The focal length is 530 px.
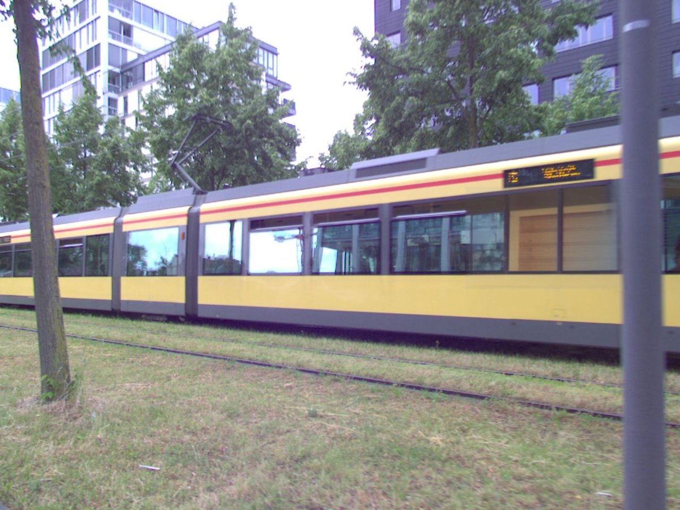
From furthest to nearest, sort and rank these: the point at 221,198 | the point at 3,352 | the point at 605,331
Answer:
the point at 221,198
the point at 3,352
the point at 605,331

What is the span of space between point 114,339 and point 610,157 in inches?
363

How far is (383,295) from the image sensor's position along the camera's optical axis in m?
9.54

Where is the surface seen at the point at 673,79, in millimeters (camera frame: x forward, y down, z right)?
(2050, -611, 1185)

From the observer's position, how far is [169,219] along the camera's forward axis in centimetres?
1328

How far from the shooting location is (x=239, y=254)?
1200 cm

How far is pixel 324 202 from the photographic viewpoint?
34.2 feet

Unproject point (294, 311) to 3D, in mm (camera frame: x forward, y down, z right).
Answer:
(10751, 1130, -934)

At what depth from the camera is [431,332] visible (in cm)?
902

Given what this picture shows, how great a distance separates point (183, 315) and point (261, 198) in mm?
3641

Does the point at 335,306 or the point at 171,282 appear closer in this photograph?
the point at 335,306

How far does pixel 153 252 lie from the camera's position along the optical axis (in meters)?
13.7

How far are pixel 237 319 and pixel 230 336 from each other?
3.09 feet

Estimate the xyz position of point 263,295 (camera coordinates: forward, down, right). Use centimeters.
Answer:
(1120, 84, -165)

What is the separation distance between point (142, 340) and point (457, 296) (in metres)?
6.02

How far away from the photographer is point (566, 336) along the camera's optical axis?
7.82 m

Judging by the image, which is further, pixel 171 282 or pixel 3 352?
pixel 171 282

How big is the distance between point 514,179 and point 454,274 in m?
1.68

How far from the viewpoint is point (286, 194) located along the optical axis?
1102 centimetres

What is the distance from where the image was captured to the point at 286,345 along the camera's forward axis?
9.64 m

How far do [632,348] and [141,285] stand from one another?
1128 cm

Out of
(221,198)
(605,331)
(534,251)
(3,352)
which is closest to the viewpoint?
(605,331)

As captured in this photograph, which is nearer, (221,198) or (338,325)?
(338,325)
